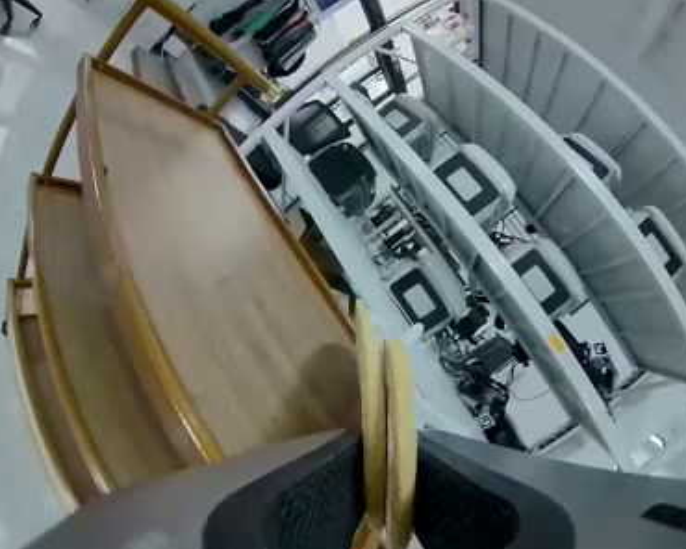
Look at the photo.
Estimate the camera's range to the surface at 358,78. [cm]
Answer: about 499.9 cm
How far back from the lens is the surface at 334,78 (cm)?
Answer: about 109.5 cm
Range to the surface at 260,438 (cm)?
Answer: about 17.4 cm
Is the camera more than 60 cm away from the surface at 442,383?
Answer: yes
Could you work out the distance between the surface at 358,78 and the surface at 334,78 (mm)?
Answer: about 4958 mm
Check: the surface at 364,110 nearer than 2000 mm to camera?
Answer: yes
